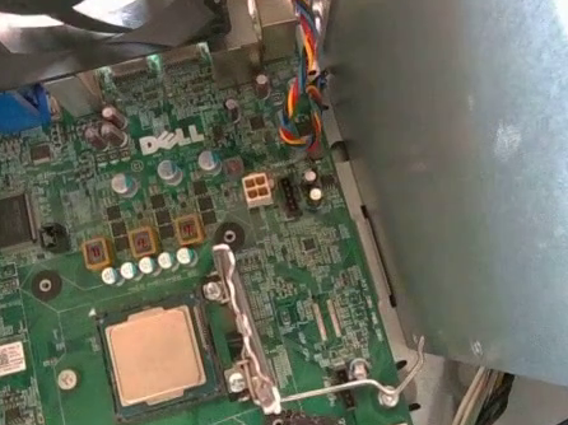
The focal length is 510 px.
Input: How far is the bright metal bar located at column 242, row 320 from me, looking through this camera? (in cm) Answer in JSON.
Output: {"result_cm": 19.5}
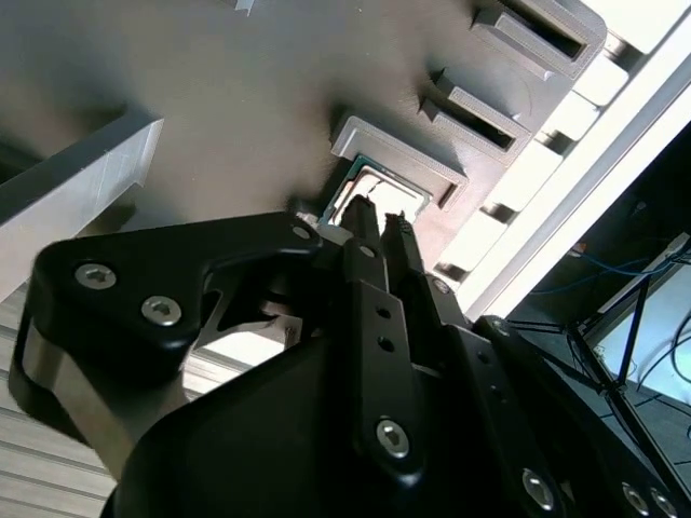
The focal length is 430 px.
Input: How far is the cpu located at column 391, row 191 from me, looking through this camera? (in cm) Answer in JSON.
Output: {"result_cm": 18.1}
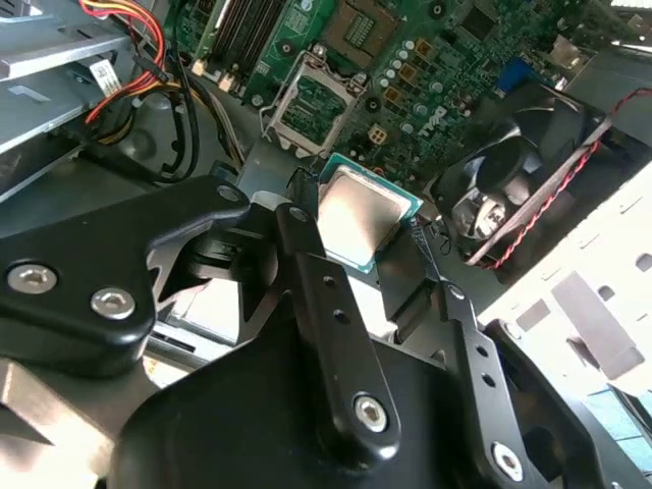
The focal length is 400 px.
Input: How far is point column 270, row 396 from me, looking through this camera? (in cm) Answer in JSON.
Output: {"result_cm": 6.5}
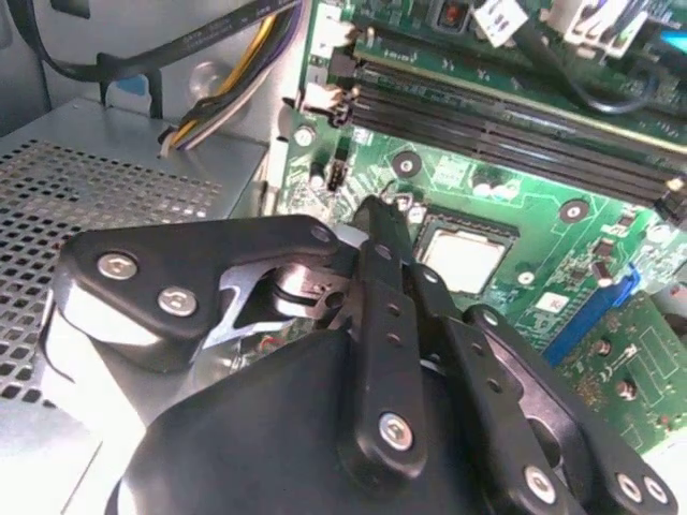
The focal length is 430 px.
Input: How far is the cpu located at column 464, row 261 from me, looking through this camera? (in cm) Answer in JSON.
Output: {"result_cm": 19.6}
